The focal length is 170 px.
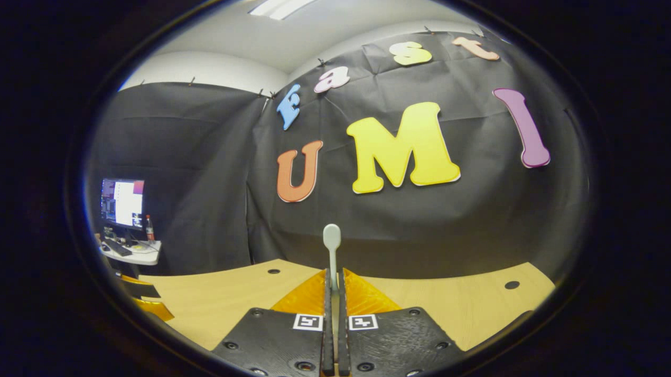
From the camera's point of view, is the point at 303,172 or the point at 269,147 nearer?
the point at 303,172

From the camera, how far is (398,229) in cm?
46.0

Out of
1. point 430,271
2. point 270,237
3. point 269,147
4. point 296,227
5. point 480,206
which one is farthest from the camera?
point 269,147

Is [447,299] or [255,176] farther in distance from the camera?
[255,176]

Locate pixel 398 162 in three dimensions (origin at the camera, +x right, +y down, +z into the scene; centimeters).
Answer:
(19.5, -9.2, 50.2)

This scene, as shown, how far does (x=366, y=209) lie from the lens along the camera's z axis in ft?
1.78

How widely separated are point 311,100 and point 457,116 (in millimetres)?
797

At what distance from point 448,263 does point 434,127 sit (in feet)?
1.52

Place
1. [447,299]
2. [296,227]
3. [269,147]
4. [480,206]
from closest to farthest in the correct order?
[447,299] → [480,206] → [296,227] → [269,147]

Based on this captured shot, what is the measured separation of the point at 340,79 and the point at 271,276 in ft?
3.70

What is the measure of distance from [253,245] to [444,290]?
1085 millimetres

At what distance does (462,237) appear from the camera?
0.34 meters

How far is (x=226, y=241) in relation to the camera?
2.960 ft

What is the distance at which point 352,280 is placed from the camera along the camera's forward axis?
11.5cm

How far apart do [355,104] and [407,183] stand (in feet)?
1.54

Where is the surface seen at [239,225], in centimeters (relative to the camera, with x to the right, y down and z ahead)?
(-66.1, 28.3, 100.7)

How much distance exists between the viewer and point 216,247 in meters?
0.83

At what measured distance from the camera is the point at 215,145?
3.304ft

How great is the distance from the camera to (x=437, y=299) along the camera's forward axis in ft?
0.92

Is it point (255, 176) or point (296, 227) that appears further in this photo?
point (255, 176)

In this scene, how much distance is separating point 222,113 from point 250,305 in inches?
58.38

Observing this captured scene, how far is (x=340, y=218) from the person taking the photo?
60.0 centimetres

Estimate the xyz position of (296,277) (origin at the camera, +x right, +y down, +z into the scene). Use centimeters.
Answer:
(-15.2, 38.6, 55.9)
